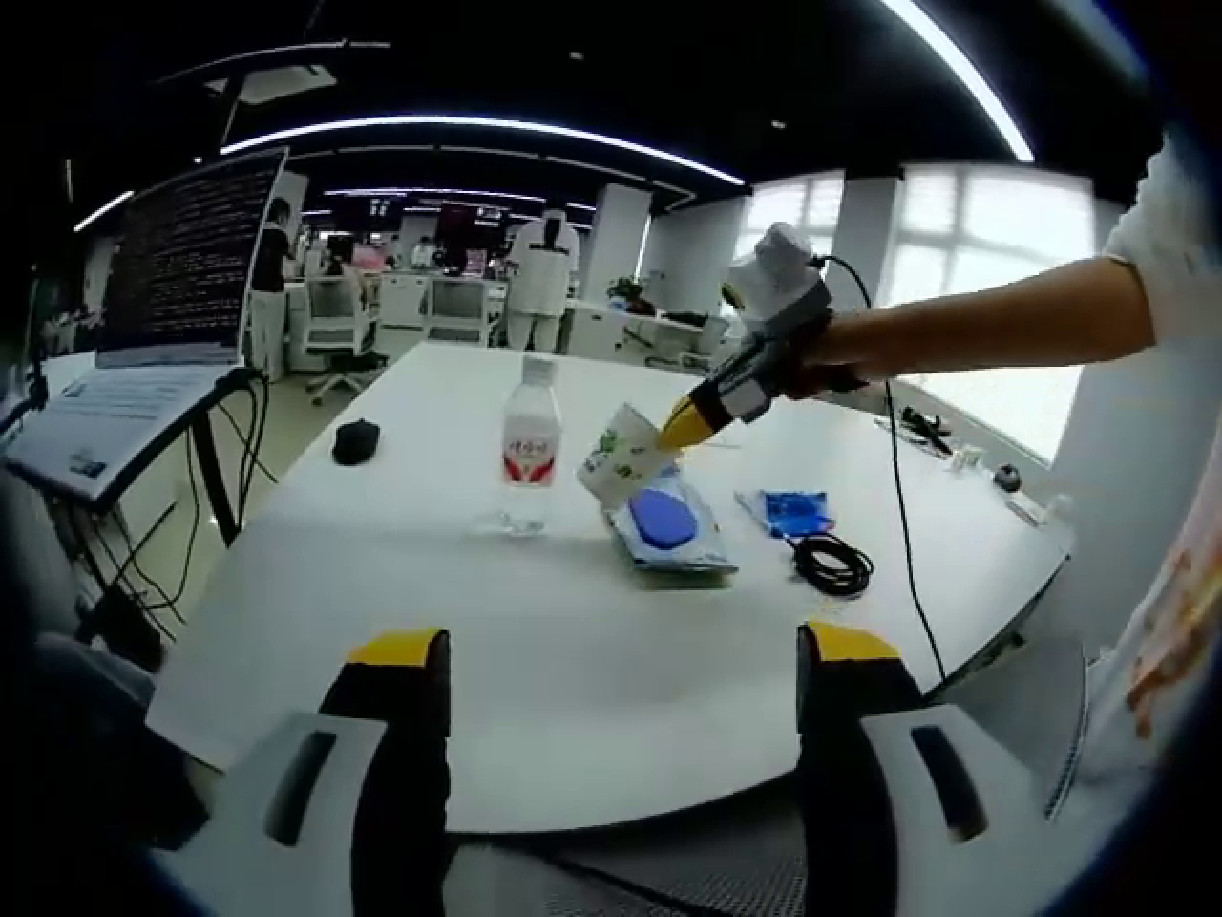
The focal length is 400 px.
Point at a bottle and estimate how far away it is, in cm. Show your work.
Location: (531, 411)
Edges: (502, 444), (557, 446)
Apparent span = √((557 - 502)² + (446 - 444)²) = 55 px
True span ≈ 5.0 cm
Distance = focal length × true span / apparent span = 400 × 5.0 / 55 = 36.4 cm
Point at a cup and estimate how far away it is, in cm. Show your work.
Location: (625, 459)
Edges: (587, 488), (654, 426)
Apparent span = √((654 - 587)² + (488 - 426)²) = 91 px
True span ≈ 8.3 cm
Distance = focal length × true span / apparent span = 400 × 8.3 / 91 = 36.5 cm
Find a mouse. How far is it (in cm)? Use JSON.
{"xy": [354, 447], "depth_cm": 42.8}
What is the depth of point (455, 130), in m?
3.46
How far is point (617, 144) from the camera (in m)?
3.58
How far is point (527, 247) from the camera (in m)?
2.54
